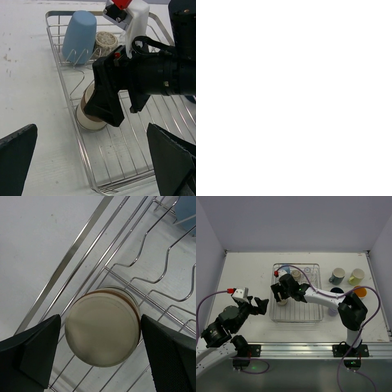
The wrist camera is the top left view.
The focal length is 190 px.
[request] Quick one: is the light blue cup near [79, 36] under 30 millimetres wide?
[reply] No.
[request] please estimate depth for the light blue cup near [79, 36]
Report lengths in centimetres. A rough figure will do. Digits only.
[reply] 41
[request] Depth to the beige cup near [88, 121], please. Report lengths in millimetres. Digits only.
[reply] 366
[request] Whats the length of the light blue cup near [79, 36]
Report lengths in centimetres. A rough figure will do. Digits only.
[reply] 12
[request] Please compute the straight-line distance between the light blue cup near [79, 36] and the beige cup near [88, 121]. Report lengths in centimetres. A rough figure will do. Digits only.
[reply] 19
